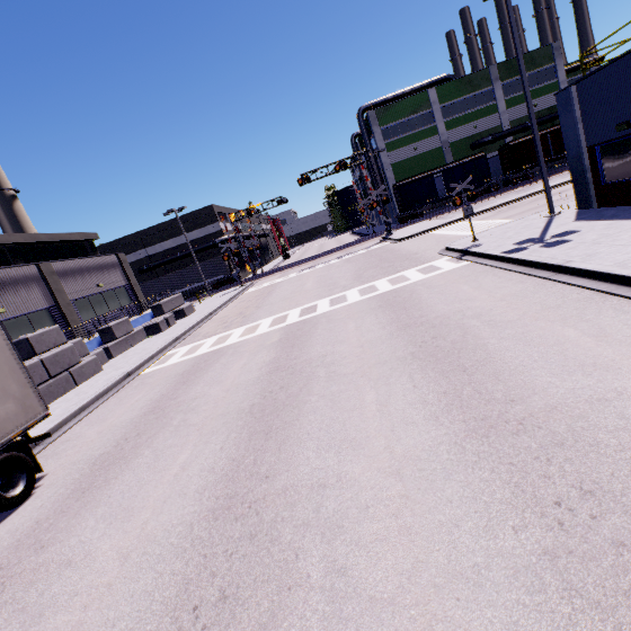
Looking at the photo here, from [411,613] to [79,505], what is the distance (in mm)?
6351

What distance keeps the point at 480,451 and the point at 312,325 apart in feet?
30.6

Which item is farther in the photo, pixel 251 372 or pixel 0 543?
pixel 251 372

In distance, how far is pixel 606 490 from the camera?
11.0 feet

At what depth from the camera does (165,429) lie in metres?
8.75

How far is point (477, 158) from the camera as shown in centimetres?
4152

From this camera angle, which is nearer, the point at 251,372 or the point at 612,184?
the point at 251,372

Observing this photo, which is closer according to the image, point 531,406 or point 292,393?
point 531,406

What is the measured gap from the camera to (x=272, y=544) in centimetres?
424

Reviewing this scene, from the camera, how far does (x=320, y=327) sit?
12.7 meters

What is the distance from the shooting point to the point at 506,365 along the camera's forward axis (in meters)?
6.02

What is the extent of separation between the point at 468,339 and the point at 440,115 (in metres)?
47.6

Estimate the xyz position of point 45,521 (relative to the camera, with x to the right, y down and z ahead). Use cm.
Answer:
(-474, 361, 666)

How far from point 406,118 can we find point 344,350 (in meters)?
46.0

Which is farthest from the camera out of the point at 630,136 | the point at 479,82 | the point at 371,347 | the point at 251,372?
the point at 479,82

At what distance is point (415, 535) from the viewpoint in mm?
3658

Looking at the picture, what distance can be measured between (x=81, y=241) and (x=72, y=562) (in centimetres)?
4057

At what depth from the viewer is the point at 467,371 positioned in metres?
6.30

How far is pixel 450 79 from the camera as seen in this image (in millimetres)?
44874

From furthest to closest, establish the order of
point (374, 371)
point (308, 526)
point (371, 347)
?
point (371, 347) > point (374, 371) > point (308, 526)

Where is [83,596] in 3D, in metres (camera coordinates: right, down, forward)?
(-2.78, 3.39, 4.57)

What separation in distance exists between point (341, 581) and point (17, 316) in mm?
22181

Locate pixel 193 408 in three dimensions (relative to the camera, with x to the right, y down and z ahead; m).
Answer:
(-3.11, 2.37, 9.45)
